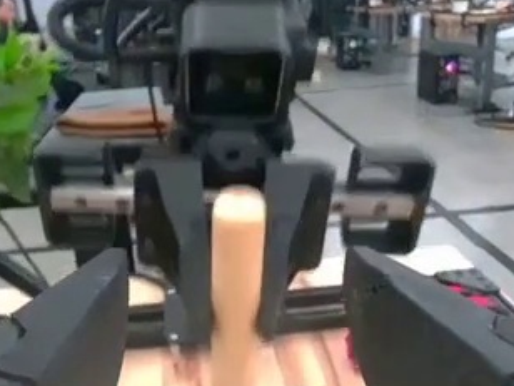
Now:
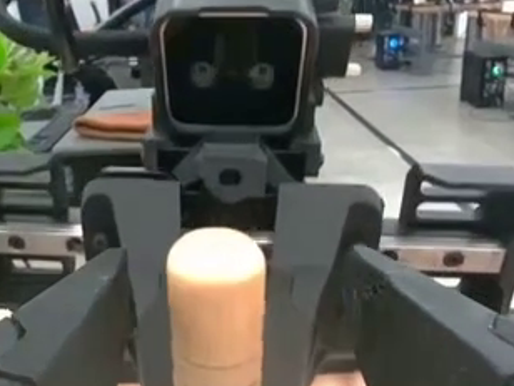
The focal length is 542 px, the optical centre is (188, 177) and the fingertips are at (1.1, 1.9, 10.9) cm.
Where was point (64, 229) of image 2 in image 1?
[113, 192]
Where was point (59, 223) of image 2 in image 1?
[108, 187]
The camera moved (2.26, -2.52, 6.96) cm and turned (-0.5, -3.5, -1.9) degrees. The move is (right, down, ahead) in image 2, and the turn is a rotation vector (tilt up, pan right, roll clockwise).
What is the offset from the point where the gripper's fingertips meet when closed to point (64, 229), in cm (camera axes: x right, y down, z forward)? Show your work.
Match in image 1: (113, 192)
Lens distortion: small
Without the rotation = (113, 192) rotated by (0.5, 3.5, 1.9) degrees = (146, 185)
Parallax in x = 146 − 64 = 82 px
Pixels from centre = 146 − 188 = -42 px
Depth = (focal length × move right − pixels from centre × move ahead) ÷ parallax = (542 × 2.26 − (-42) × 6.96) ÷ 82 = (1224.92 − (-292.32)) ÷ 82 = 1517.24 ÷ 82 = 18.5 cm
Right of the camera = (x − centre x) × depth ÷ focal length = (64 − 188) × 18.5 ÷ 542 = -4.2 cm
Down from the camera = (y − centre y) × depth ÷ focal length = (229 − 177) × 18.5 ÷ 542 = 1.8 cm
From the fingertips = (right, down, depth) − fingertips = (-4.2, 1.8, 18.5) − (1.1, 1.9, 10.9) = (-5.3, -0.1, 7.6) cm
Between the fingers? no
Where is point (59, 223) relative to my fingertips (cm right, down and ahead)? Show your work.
Match in image 1: (108, 187)
Lens distortion: small
Without the rotation = (108, 187) rotated by (0.5, 3.5, 1.9) degrees = (141, 180)
Parallax in x = 141 − 59 = 82 px
Pixels from centre = 141 − 188 = -47 px
Depth = (focal length × move right − pixels from centre × move ahead) ÷ parallax = (542 × 2.26 − (-47) × 6.96) ÷ 82 = (1224.92 − (-327.12)) ÷ 82 = 1552.04 ÷ 82 = 18.9 cm
Right of the camera = (x − centre x) × depth ÷ focal length = (59 − 188) × 18.9 ÷ 542 = -4.5 cm
Down from the camera = (y − centre y) × depth ÷ focal length = (223 − 177) × 18.9 ÷ 542 = 1.6 cm
From the fingertips = (right, down, depth) − fingertips = (-4.5, 1.6, 18.9) − (1.1, 1.9, 10.9) = (-5.6, -0.3, 8.0) cm
Between the fingers? no
